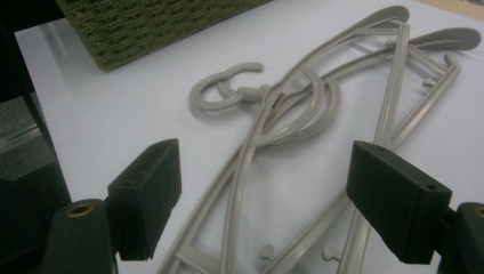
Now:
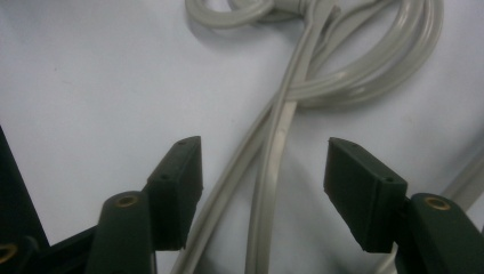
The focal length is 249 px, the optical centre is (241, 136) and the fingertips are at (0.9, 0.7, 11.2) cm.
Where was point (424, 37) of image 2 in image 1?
[330, 109]
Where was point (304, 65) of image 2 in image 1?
[260, 126]
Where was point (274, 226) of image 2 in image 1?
[240, 233]
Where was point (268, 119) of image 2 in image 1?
[237, 157]
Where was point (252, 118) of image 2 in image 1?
[227, 160]
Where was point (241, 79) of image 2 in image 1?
[221, 138]
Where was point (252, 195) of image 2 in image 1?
[226, 209]
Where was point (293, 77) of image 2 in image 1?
[253, 133]
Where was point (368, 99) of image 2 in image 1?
[302, 143]
